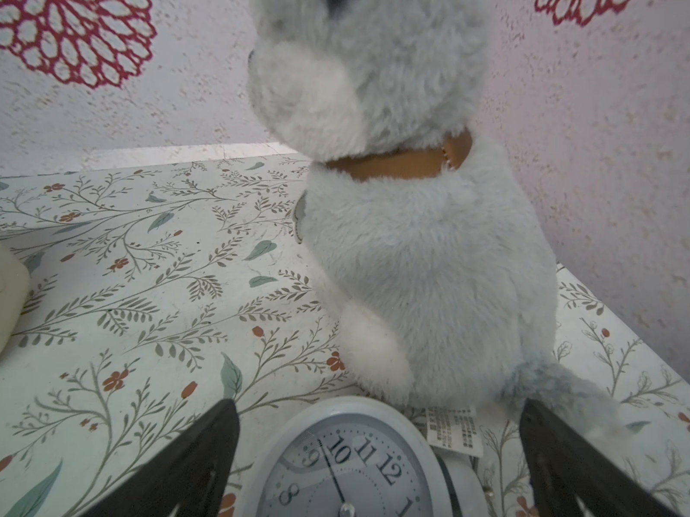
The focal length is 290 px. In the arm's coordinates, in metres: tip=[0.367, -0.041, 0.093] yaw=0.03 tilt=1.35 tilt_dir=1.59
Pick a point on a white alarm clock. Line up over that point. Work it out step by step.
White alarm clock: pixel (350, 461)
Spot straight below the gripper: (379, 469)
Error right in the image: about -0.013 m
Error up in the image: about 0.002 m
Image right, in the arm's axes = (cos(yaw), sin(yaw)) = (cos(0.03), sin(0.03)) = (1.000, 0.030)
Image up, in the arm's axes = (-sin(yaw), cos(yaw)) = (-0.030, 1.000)
Move = error right * image right + error up * image up = -0.013 * (1.000, 0.030) + 0.002 * (-0.030, 1.000) = (-0.013, 0.002) m
Target = tip + move = (0.367, -0.041) + (-0.013, 0.002) = (0.354, -0.039) m
Distance to move = sqrt((-0.013)^2 + 0.002^2) = 0.013 m
Lined up already (within 0.02 m)? 0.013 < 0.02, so yes
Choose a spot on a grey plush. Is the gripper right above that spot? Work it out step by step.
Grey plush: pixel (417, 268)
Spot straight below the gripper: (379, 469)
Error right in the image: about 0.016 m
Error up in the image: about 0.054 m
Image right, in the arm's axes = (cos(yaw), sin(yaw)) = (cos(0.03), sin(0.03)) = (1.000, 0.030)
Image up, in the arm's axes = (-sin(yaw), cos(yaw)) = (-0.030, 1.000)
Move = error right * image right + error up * image up = 0.016 * (1.000, 0.030) + 0.054 * (-0.030, 1.000) = (0.014, 0.054) m
Target = tip + move = (0.367, -0.041) + (0.014, 0.054) = (0.381, 0.013) m
Distance to move = sqrt(0.014^2 + 0.054^2) = 0.056 m
Lined up (within 0.02 m)? 0.056 >= 0.02, so no
